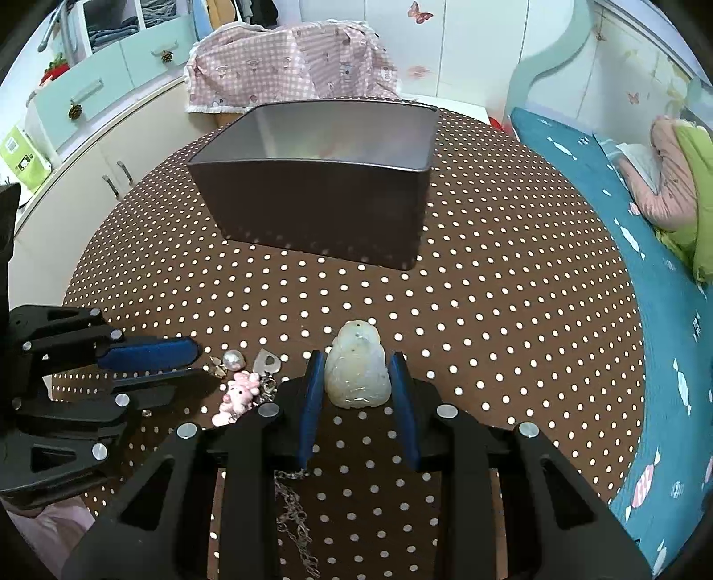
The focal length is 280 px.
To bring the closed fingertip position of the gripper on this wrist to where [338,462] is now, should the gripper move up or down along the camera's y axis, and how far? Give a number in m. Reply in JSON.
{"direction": "down", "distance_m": 0.041}

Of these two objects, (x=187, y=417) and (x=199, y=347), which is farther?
(x=199, y=347)

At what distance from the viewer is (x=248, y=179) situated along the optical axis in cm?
13.2

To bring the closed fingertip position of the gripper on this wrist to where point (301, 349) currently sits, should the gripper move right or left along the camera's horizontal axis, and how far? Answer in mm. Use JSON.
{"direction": "left", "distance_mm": 30}

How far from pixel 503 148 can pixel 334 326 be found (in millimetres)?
272

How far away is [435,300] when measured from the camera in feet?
0.49

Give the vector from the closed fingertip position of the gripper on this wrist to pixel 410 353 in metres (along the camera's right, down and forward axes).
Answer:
(0.026, -0.005, 0.005)

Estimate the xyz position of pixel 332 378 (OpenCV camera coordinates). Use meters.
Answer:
(-0.010, 0.038, 0.116)

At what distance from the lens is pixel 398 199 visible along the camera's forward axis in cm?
12.0

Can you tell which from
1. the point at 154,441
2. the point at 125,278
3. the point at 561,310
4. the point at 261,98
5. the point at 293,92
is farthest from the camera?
the point at 261,98

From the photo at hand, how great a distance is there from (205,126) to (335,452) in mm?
1210

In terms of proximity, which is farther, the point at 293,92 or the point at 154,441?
the point at 293,92

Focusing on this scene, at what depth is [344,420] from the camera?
11.8cm

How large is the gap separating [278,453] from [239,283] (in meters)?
0.12

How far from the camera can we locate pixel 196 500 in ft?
0.15

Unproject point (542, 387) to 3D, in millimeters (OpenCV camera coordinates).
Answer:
(99, 52, 116)

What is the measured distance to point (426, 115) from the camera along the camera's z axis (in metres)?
0.15

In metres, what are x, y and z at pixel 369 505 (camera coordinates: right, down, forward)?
(0.006, 0.095, 0.094)

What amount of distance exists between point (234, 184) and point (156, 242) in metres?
0.12

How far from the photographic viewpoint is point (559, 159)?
0.75 metres

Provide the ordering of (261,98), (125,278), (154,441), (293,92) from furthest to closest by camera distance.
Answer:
(261,98)
(293,92)
(125,278)
(154,441)

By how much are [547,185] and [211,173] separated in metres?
0.29

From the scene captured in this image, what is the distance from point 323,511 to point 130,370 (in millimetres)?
120

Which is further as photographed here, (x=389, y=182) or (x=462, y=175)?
(x=462, y=175)

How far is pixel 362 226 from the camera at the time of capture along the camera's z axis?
0.465 ft

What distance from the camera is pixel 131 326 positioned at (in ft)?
0.49

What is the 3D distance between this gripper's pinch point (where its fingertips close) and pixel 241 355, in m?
0.06
